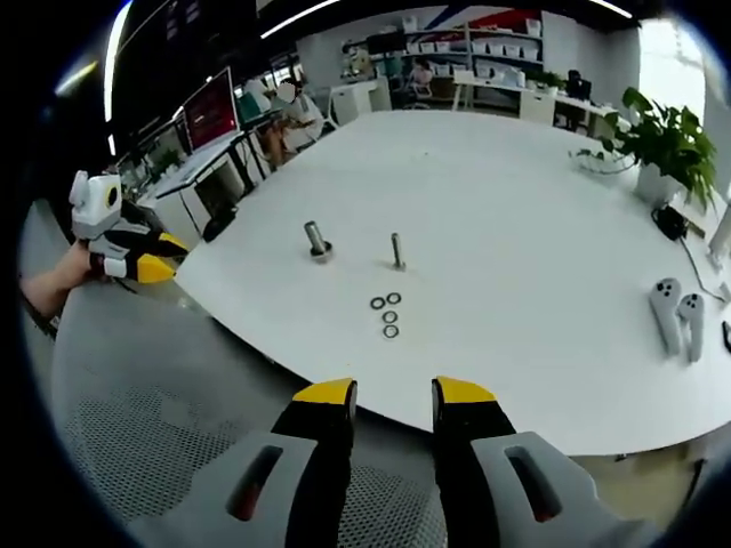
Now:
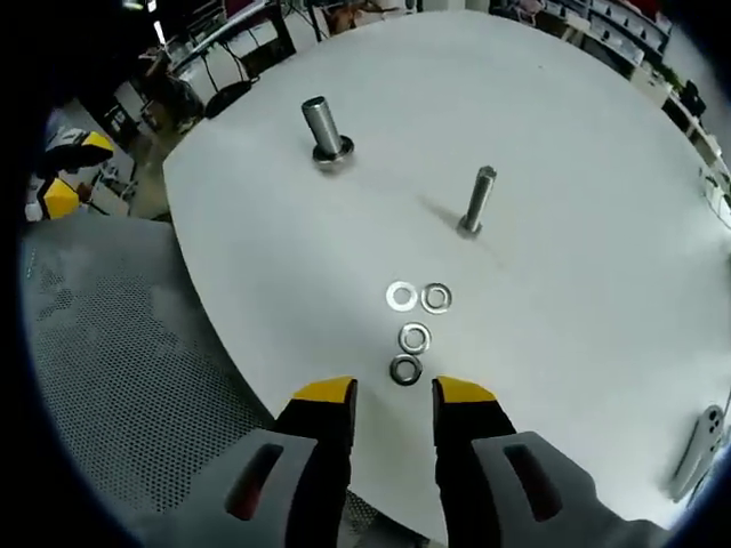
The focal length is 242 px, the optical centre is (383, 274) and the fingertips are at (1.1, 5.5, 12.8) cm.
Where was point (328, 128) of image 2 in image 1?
[318, 237]
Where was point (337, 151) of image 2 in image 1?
[324, 250]
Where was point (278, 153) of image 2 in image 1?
[283, 258]
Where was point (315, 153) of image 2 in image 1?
[312, 252]
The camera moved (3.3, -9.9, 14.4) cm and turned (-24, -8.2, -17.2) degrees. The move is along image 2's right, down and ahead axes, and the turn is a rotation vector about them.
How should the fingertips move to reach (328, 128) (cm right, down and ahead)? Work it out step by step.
In image 1: (318, 237)
Lens distortion: too large to triangulate
Depth ~ 15.5 cm
Right of the camera ~ -4.1 cm
Down from the camera ~ -11.0 cm
Offset = (right, down, depth) - fingertips = (-4.1, -11.0, 15.5) - (1.1, 5.5, 12.8) = (-5.2, -16.5, 2.7) cm
Would closing now pinch that exact spot? no
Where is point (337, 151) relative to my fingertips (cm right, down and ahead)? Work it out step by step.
In image 1: (324, 250)
Lens distortion: too large to triangulate
Depth ~ 17.7 cm
Right of the camera ~ -3.7 cm
Down from the camera ~ -10.1 cm
Offset = (right, down, depth) - fingertips = (-3.7, -10.1, 17.7) - (1.1, 5.5, 12.8) = (-4.8, -15.6, 4.9) cm
Would closing now pinch that exact spot? no
